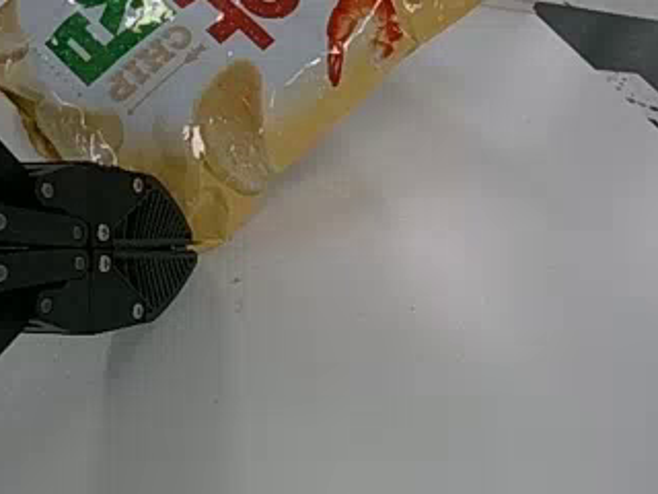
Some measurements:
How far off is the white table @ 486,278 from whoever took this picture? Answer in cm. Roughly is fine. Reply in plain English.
The white table @ 486,278 sits 23 centimetres from the camera.
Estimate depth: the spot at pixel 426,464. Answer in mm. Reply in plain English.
The camera sees the spot at pixel 426,464 at a depth of 167 millimetres.
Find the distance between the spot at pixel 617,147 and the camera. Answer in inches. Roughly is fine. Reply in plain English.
Looking through the camera, the spot at pixel 617,147 is about 14 inches away.
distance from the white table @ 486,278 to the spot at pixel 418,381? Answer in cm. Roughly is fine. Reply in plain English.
Measured point to point, the white table @ 486,278 and the spot at pixel 418,381 are 8 centimetres apart.
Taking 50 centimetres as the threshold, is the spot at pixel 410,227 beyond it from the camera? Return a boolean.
false
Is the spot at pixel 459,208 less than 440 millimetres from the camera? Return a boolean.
true
